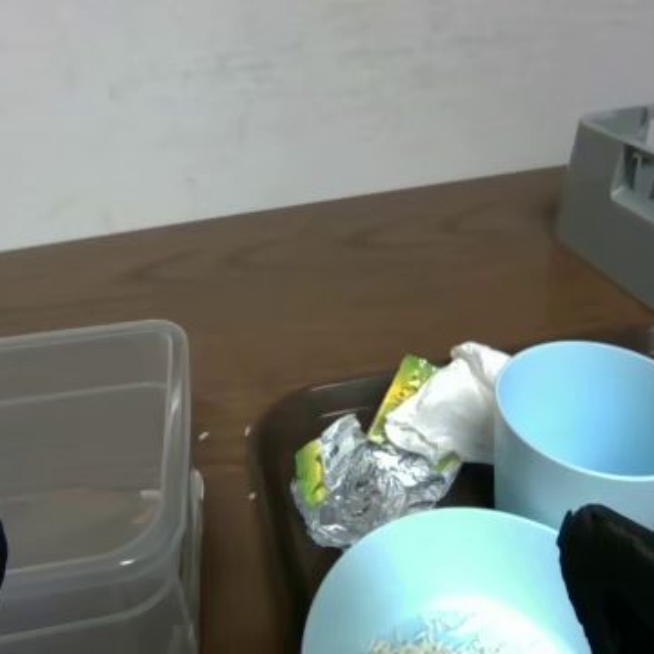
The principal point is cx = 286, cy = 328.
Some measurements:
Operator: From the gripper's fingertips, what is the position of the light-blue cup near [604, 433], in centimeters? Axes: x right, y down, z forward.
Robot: [13.8, 1.2, 16.0]
